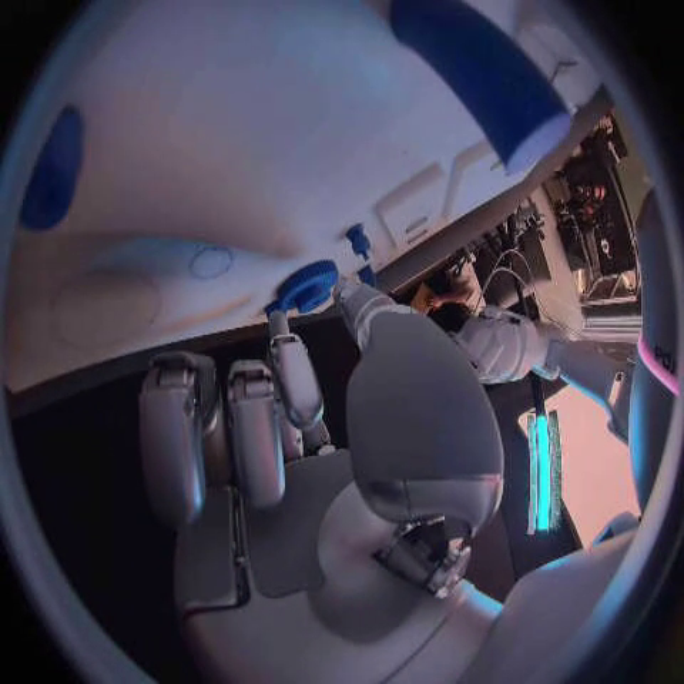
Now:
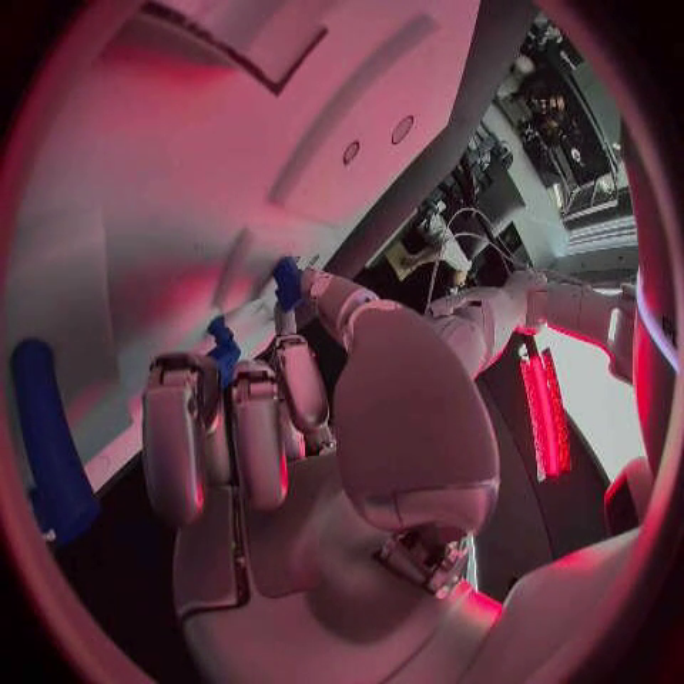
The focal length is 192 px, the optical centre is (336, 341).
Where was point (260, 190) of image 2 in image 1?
[455, 151]
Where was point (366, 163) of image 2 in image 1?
[486, 180]
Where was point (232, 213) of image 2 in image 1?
[443, 151]
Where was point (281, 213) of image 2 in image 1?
[447, 177]
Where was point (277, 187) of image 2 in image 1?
[458, 158]
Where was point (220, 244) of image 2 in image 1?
[424, 163]
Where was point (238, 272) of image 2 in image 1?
[414, 195]
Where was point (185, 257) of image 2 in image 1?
[416, 148]
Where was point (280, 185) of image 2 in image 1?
[460, 158]
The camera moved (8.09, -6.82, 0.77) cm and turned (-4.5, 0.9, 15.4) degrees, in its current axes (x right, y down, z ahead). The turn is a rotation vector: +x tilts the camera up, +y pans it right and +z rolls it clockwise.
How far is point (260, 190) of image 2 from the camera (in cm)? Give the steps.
Same point in image 1: (455, 151)
Lens distortion: too large to triangulate
Depth by eye ≈ 7.2 cm
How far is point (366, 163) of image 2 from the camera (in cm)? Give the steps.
Same point in image 1: (486, 180)
Lens distortion: too large to triangulate
Depth by eye ≈ 10.8 cm
